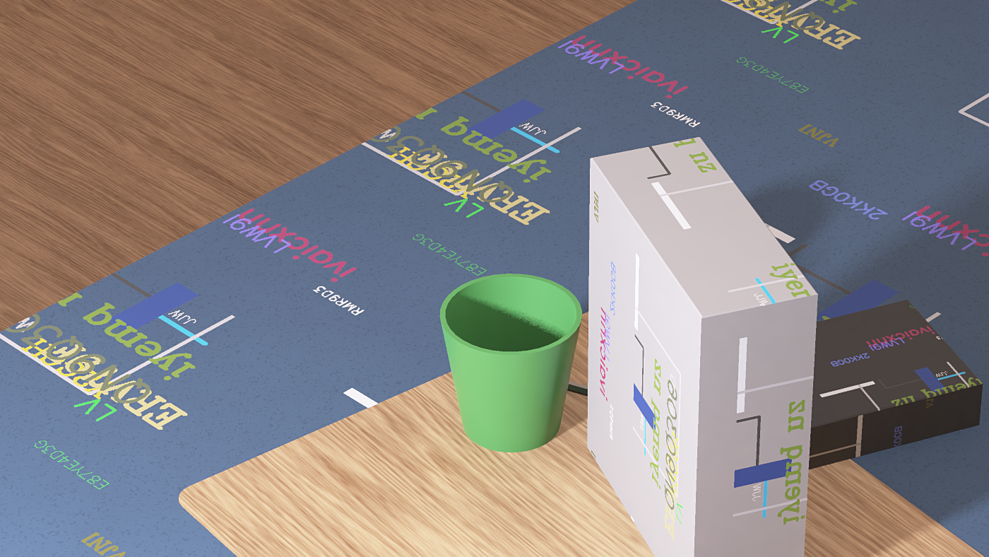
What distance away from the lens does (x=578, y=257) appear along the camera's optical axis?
2205mm

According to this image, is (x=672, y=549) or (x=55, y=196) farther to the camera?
(x=55, y=196)

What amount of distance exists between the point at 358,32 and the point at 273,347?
1.67m

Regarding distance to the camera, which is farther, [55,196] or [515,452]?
[55,196]

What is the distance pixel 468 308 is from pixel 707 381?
0.25 metres

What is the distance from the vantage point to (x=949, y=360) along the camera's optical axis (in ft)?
6.76

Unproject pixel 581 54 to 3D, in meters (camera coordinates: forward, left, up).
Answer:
(2.404, -0.058, 0.149)

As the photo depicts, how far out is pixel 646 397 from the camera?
1.92 meters

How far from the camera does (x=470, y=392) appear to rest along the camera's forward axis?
6.631ft

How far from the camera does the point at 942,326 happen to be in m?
2.14

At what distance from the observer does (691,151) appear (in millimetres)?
1939

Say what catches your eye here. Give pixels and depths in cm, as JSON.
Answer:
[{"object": "cup", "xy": [511, 358], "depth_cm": 199.1}]

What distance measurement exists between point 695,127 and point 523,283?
0.31 meters

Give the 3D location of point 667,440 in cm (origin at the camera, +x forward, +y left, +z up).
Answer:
(190.3, -9.1, -8.5)

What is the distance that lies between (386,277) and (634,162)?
0.983 ft

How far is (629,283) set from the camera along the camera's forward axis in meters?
1.91

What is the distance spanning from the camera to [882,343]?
2.08 m
